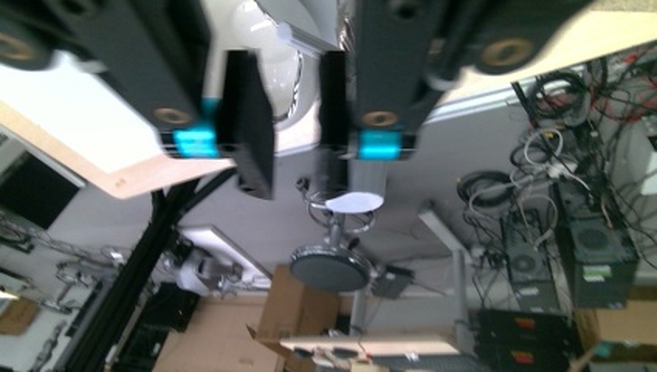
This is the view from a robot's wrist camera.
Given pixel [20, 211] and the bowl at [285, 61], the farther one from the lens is pixel [20, 211].
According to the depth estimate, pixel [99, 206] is 226 cm from the camera.
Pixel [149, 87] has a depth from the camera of 6 cm.
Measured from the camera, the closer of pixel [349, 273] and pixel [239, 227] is pixel [349, 273].
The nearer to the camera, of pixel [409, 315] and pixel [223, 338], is pixel [409, 315].
